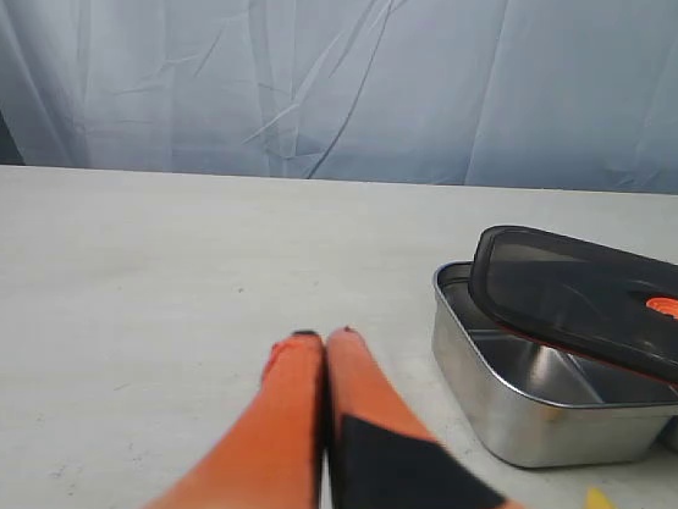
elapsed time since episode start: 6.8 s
Judging from the image, how far is the steel lunch box located at [514, 420] from the pale table located at [113, 319]?
roughly 285 mm

Does the pale table located at [113, 319] appear deeper in the image than pixel [486, 379]?
Yep.

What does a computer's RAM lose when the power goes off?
Its stored data

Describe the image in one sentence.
A gripper with orange and black fingers is over a pale table, with a metal container and a dark lid resting askew on it at the right and a greyish-blue sheet hanging behind.

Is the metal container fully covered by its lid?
No, the lid is sitting askew and part of the inside is visible.

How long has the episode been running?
It's been running for 6.8 s.

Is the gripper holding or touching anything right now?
It doesn't look like it's holding anything; the fingers appear closed with no clear object between them.

Find the distance between the steel lunch box located at [514, 420] and the camera.
Its depth is about 349 mm.

